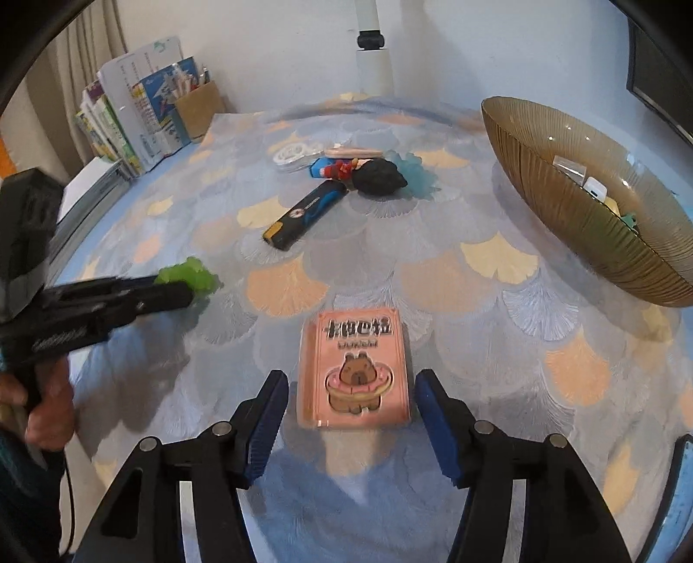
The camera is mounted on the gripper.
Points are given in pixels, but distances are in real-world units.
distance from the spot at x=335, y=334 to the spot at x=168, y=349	11.9 centimetres
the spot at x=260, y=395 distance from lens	9.4 centimetres
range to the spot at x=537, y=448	6.1 centimetres
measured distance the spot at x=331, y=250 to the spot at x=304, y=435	11.8 centimetres
